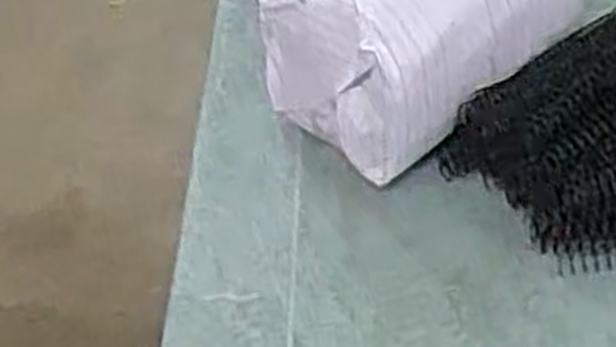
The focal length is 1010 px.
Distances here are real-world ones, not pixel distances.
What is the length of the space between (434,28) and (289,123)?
125 millimetres

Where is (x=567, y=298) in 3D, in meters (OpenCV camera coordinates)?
(0.131, 0.063, 0.516)

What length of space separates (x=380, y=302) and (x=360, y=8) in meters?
0.16

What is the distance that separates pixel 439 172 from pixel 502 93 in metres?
0.06

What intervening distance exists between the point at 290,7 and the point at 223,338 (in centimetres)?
18.2

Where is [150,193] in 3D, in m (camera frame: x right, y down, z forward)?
(-0.310, 0.040, 1.984)

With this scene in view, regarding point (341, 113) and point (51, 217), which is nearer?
point (341, 113)

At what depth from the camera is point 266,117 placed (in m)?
0.65

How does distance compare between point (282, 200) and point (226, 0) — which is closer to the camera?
point (282, 200)

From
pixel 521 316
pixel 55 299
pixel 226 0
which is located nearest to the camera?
pixel 521 316

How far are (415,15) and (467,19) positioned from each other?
2.8 cm

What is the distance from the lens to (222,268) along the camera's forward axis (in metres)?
0.55

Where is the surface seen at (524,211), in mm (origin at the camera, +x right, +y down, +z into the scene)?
(116, 20, 547)

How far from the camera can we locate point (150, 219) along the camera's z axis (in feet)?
6.41

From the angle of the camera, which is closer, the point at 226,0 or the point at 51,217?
the point at 226,0

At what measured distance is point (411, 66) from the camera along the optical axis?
530 mm

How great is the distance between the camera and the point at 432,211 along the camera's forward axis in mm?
566

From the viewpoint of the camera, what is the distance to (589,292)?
1.697 feet

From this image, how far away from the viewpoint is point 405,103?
0.54 metres

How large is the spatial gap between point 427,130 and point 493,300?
10.2 centimetres

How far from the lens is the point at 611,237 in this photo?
20.77 inches

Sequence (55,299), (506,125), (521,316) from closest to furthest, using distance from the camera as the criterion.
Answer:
(521,316)
(506,125)
(55,299)

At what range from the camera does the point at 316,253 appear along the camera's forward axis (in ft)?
1.82
